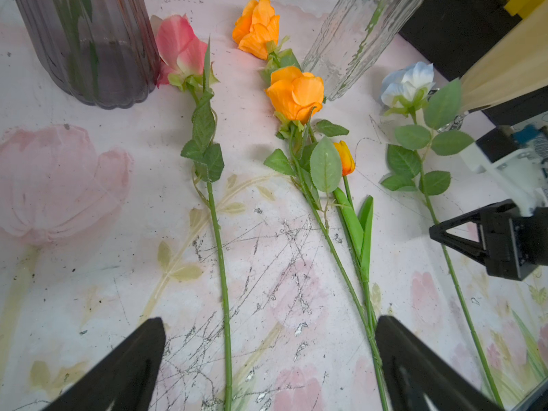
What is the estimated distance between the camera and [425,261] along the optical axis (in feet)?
1.14

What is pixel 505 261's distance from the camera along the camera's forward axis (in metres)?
0.25

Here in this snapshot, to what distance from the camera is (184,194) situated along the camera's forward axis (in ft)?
0.81

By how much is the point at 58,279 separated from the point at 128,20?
209 mm

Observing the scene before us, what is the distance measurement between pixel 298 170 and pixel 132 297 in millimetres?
214

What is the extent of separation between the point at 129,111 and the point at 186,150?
108 millimetres

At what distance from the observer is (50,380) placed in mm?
176

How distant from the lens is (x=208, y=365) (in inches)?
8.51

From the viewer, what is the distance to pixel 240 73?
0.31 m

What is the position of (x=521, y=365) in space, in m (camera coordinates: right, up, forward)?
(0.376, -0.227, 0.363)

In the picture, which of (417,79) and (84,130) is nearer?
(84,130)

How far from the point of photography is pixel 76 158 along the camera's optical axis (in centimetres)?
21.7

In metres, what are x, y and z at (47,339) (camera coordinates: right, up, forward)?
(-0.179, -0.099, 0.181)

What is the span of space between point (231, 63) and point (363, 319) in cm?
34.9

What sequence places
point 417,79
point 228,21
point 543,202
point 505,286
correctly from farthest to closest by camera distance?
point 505,286
point 417,79
point 228,21
point 543,202

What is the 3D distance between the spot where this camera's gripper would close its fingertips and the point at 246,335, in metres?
0.16

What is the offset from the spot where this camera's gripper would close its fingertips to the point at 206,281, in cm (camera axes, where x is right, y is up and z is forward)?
(-6.7, -2.3, 13.6)

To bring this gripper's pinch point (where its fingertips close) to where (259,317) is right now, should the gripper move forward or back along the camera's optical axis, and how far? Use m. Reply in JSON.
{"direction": "forward", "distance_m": 0.147}

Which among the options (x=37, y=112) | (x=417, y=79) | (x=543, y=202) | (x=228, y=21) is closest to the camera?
(x=37, y=112)

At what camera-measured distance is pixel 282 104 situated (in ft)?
0.90

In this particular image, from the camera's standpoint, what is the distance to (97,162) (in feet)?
0.73

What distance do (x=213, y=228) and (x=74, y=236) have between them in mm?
121

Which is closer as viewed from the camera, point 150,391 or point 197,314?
point 150,391

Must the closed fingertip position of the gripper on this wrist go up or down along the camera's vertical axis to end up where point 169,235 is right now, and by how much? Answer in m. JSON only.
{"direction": "up", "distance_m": 0.020}

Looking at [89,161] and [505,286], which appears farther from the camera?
[505,286]

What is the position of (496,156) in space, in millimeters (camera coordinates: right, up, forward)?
(240, 50, 253)

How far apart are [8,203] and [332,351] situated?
336 millimetres
